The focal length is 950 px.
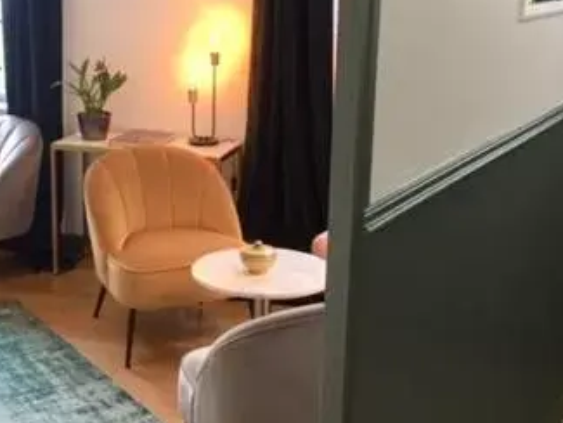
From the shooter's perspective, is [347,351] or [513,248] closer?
[347,351]

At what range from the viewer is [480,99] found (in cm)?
215

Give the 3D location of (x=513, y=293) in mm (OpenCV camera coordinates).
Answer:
(614, 217, 2587)

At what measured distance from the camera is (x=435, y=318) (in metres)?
2.07

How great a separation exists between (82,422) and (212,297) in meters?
0.67

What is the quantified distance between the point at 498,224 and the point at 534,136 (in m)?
0.32

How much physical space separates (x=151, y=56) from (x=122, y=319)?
55.2 inches

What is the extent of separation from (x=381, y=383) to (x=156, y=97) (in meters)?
3.25

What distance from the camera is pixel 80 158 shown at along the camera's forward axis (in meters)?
4.99

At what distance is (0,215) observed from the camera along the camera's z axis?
4.48 metres

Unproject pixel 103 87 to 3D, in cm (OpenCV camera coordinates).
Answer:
(-89, -62, 468)

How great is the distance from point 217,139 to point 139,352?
1.22 metres

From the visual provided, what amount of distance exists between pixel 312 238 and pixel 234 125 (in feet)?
2.31

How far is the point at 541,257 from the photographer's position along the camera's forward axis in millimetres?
2818

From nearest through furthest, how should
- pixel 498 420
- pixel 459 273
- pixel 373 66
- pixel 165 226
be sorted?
pixel 373 66 < pixel 459 273 < pixel 498 420 < pixel 165 226

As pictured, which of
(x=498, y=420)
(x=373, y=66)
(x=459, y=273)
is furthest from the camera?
(x=498, y=420)

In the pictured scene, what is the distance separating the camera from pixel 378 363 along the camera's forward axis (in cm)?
184

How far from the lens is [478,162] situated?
2148 mm

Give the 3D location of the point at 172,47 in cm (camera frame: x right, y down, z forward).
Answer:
(-55, -83, 478)

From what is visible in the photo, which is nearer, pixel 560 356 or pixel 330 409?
pixel 330 409

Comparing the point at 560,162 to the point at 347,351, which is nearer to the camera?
the point at 347,351

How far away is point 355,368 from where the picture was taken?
1.76 metres

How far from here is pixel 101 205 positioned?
3878mm
